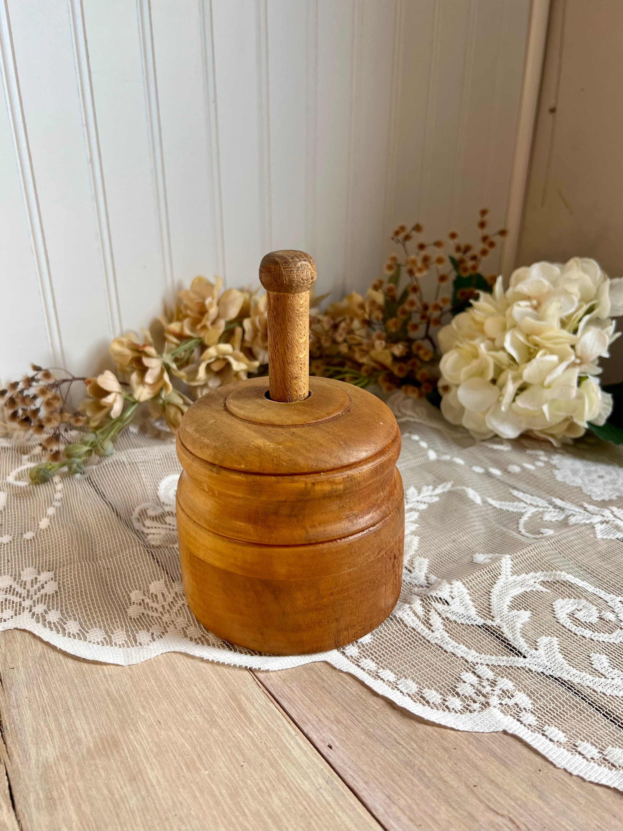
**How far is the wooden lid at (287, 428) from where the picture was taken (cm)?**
43.1 cm

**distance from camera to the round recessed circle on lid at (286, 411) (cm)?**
44.6 cm

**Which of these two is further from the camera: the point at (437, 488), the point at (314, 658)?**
the point at (437, 488)

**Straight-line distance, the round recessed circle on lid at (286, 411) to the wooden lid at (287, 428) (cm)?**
1.7 cm

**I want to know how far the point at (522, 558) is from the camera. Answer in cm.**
51.5 cm

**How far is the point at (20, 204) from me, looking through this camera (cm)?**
58.7 cm

